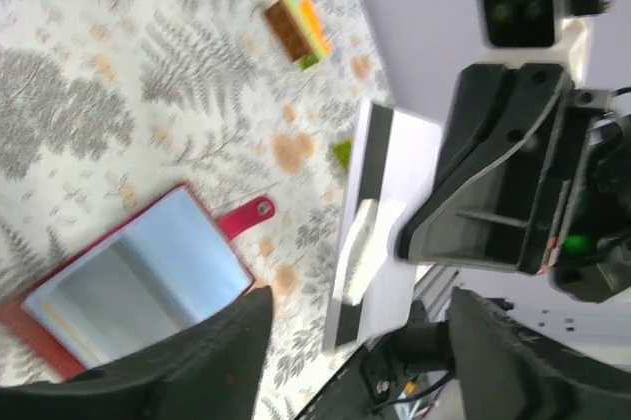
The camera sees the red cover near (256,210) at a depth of 373 mm.
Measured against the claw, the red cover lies left.
